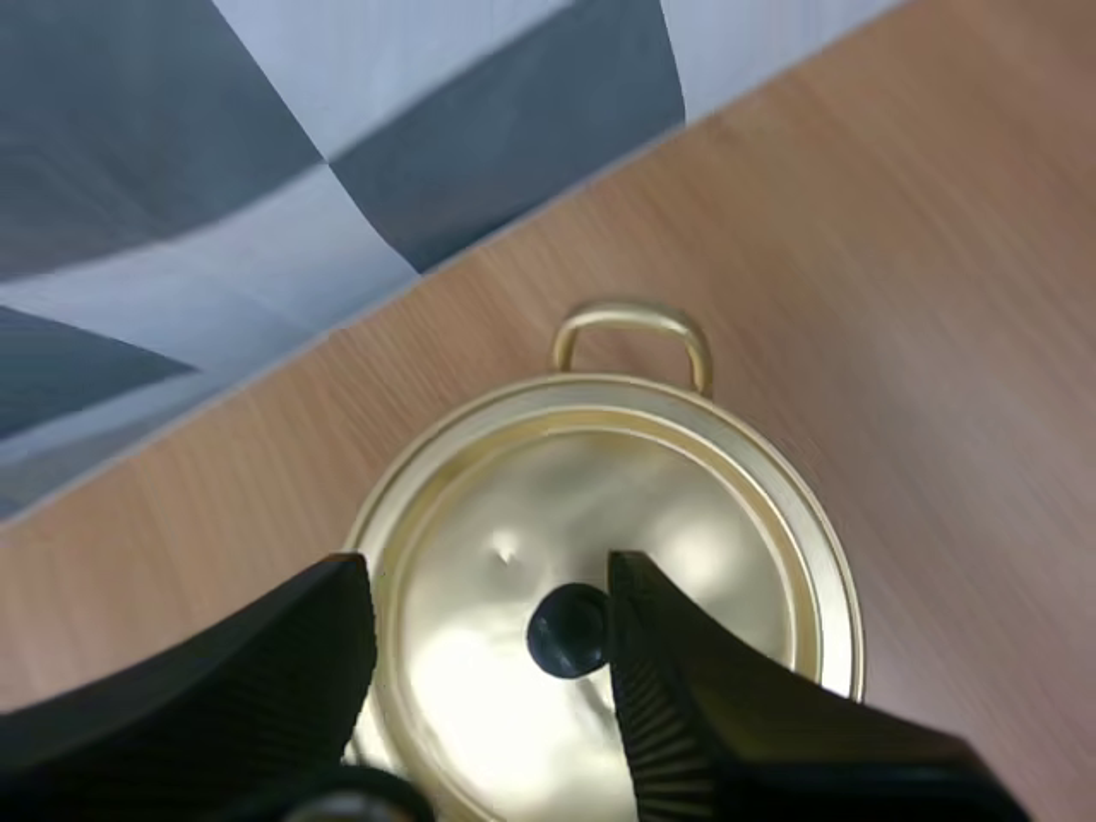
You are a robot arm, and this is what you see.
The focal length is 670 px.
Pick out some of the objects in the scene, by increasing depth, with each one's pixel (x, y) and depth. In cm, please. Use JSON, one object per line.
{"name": "gold metal pot", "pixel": [523, 492], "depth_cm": 23.3}
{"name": "checkered cloth", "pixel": [194, 192], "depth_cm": 25.0}

